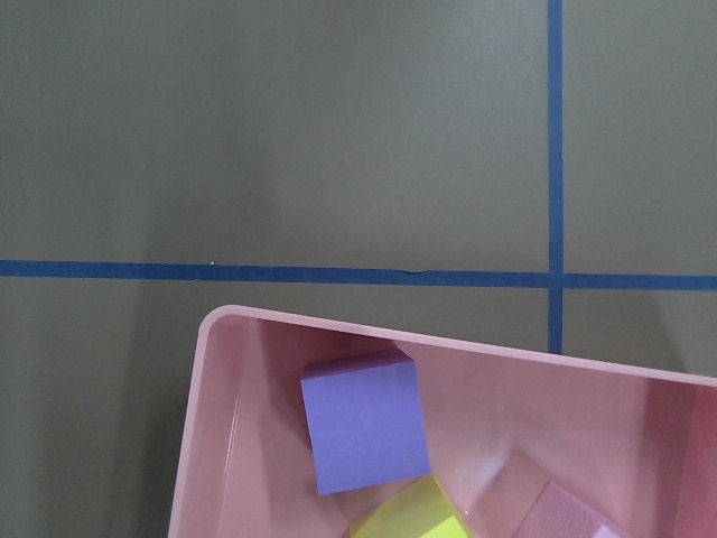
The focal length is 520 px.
> How far apart are the point at column 655, row 297 and the point at column 511, row 291 in real space, point to point? Measure in cm. Round it. Digits only.
10
> The point at column 112, row 269 and the point at column 690, row 335: distance? Measure in cm. Round it. Digits only.
39
> For this image, is the camera closer to the point at column 112, row 269 or not, when compared with the point at column 387, row 437? Yes or no?
No
> Say how far the point at column 266, row 472 is from the point at column 387, row 437. Measure in cm. Round it. Digits only.
10
> In this photo, does the point at column 511, row 291 lie less than 50 centimeters from the point the shot was taken from? Yes or no?
Yes
> Can you tell how far the point at column 655, row 297 is from the camera? Measure in cm. Round it. Digits only.
35
